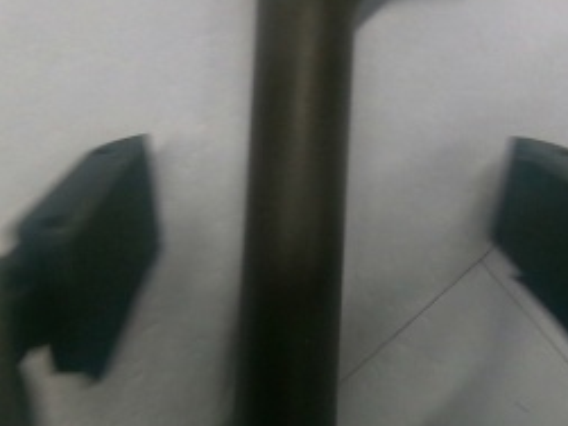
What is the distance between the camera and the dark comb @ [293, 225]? 8.1 centimetres.
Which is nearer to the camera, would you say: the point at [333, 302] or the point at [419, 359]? The point at [333, 302].
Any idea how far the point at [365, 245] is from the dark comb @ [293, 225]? 2.7 centimetres.
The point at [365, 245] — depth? 10.2 centimetres.
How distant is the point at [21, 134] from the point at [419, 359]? 9.5 centimetres.
